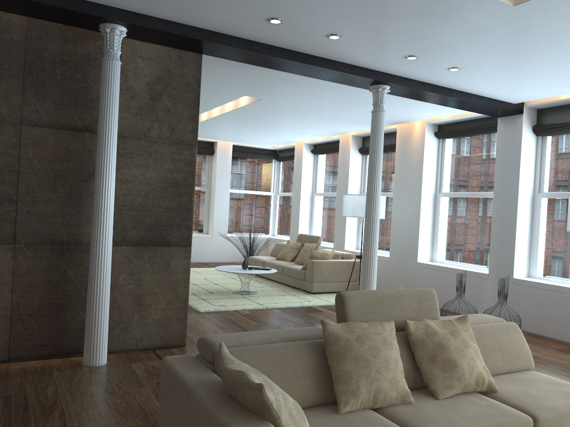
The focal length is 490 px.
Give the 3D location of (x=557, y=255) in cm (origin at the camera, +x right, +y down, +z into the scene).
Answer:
(358, 55, 649)

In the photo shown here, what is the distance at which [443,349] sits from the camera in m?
2.96

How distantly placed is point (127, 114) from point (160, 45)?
0.74 m

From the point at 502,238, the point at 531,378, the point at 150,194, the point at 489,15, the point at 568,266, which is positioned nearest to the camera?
the point at 531,378

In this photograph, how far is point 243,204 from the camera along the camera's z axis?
1293cm

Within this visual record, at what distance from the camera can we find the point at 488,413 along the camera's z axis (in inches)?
105

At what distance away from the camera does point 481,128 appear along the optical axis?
24.5 feet

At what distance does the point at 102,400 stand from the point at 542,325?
5342 mm

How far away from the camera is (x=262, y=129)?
32.6 feet

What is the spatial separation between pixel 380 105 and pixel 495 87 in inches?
55.5

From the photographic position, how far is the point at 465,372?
2894 millimetres

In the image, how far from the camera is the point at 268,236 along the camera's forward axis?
13.3 meters

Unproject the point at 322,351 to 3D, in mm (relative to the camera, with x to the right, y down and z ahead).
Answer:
(206, 765, 2743)

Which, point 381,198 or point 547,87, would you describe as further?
point 381,198

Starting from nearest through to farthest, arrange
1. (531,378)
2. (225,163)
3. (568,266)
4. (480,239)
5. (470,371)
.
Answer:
1. (470,371)
2. (531,378)
3. (568,266)
4. (480,239)
5. (225,163)

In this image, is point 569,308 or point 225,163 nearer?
point 569,308

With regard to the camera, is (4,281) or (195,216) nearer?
(4,281)

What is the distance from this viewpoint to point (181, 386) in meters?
2.35

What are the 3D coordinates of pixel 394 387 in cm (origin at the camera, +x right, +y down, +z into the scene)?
(59, 95, 268)

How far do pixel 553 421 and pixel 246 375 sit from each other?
1.89 meters

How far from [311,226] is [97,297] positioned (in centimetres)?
790

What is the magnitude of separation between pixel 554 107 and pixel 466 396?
511 cm

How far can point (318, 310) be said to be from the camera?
7.08 m
